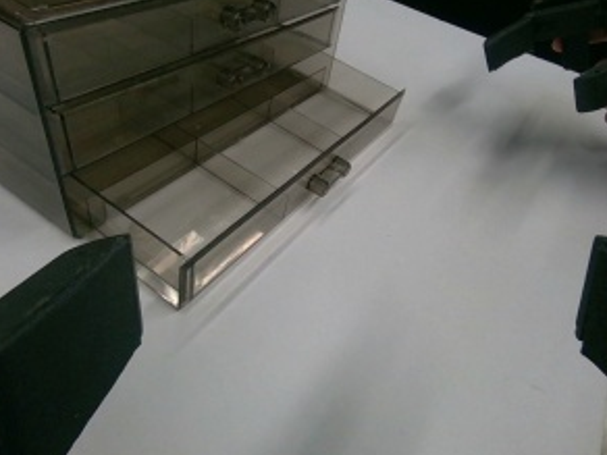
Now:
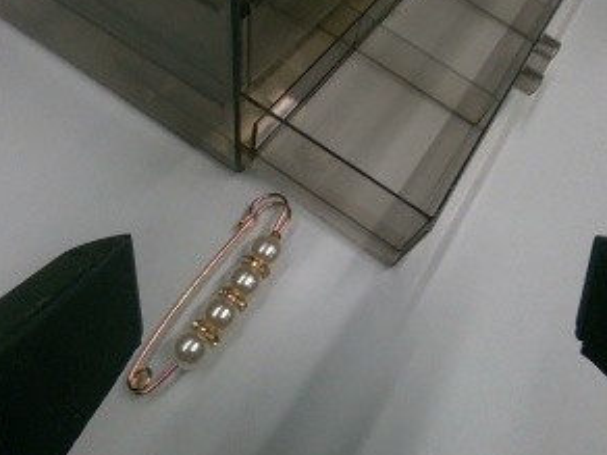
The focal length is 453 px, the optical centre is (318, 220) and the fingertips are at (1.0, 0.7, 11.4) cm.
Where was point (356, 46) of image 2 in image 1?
[199, 163]
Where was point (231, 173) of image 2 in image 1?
[72, 239]
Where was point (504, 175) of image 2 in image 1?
[295, 252]
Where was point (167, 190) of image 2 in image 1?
[18, 249]
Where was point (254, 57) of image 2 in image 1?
[79, 149]
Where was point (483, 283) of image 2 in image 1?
[255, 326]
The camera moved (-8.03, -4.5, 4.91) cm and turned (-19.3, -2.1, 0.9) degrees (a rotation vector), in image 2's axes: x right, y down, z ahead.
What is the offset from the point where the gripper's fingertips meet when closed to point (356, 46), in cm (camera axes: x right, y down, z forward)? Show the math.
Match in image 1: (199, 163)
Lens distortion: small
Corrected for the turn = (199, 163) rotated by (19.3, 2.1, -0.9) degrees = (203, -2)
Shift in x = 203 − 356 = -153 px
Pixels from centre = 203 − 318 = -115 px
Depth = (focal length × move right − pixels from centre × move ahead) ÷ shift = (453 × (-8.03) − (-115) × 4.91) ÷ (-153) = (-3637.59 − (-564.65)) ÷ (-153) = -3072.94 ÷ (-153) = 20.1 cm
Right of the camera = (x − centre x) × depth ÷ focal length = (356 − 318) × 20.1 ÷ 453 = 1.7 cm
Down from the camera = (y − centre y) × depth ÷ focal length = (46 − 220) × 20.1 ÷ 453 = -7.7 cm
From the fingertips = (right, down, depth) − fingertips = (1.7, -7.7, 20.1) − (1.0, 0.7, 11.4) = (0.7, -8.4, 8.7) cm
Would closing now pinch that exact spot? no
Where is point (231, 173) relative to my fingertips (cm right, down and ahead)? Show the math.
Match in image 1: (72, 239)
Lens distortion: small
Corrected for the turn = (72, 239) rotated by (19.3, 2.1, -0.9) degrees = (83, 87)
Shift in x = 83 − 231 = -148 px
Pixels from centre = 83 − 318 = -235 px
Depth = (focal length × move right − pixels from centre × move ahead) ÷ shift = (453 × (-8.03) − (-235) × 4.91) ÷ (-148) = (-3637.59 − (-1153.85)) ÷ (-148) = -2483.74 ÷ (-148) = 16.8 cm
Right of the camera = (x − centre x) × depth ÷ focal length = (231 − 318) × 16.8 ÷ 453 = -3.2 cm
Down from the camera = (y − centre y) × depth ÷ focal length = (173 − 220) × 16.8 ÷ 453 = -1.7 cm
From the fingertips = (right, down, depth) − fingertips = (-3.2, -1.7, 16.8) − (1.0, 0.7, 11.4) = (-4.2, -2.4, 5.4) cm
Would closing now pinch that exact spot? no
